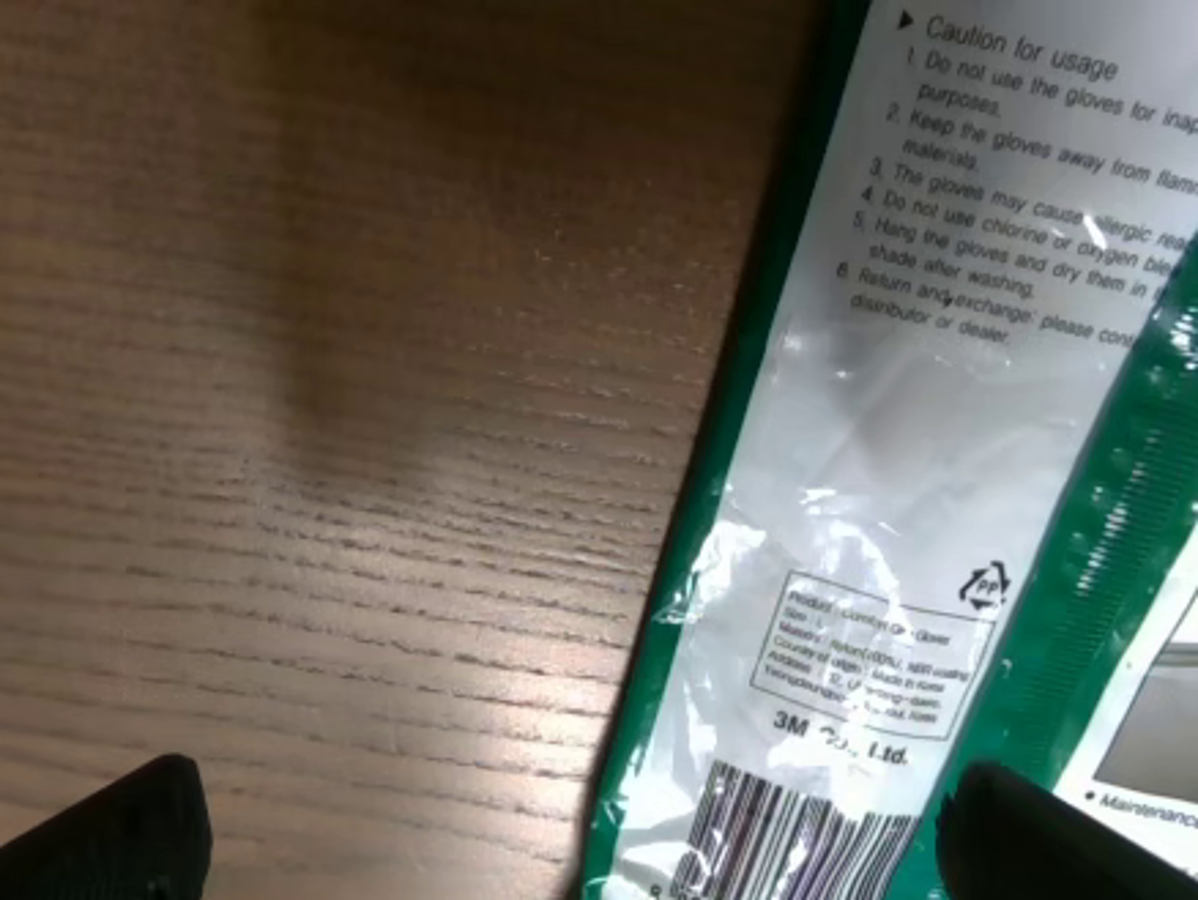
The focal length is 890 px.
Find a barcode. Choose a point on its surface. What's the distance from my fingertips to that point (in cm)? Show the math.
Where the fingertips would meet: at (560, 808), depth ≈ 9.5 cm
Barcode: at (791, 863), depth ≈ 15.2 cm
Forward = object depth - fingertip depth = 15.2 - 9.5 = 5.7 cm
Right of the fingertips ≈ 3.9 cm
Down from the fingertips ≈ 3.0 cm
Total distance = √(forward² + right² + down²) = √(5.7² + 3.9² + 3.0²) = 7.5 cm
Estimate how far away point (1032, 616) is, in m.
0.137
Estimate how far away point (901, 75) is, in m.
0.116
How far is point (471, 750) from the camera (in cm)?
16.1
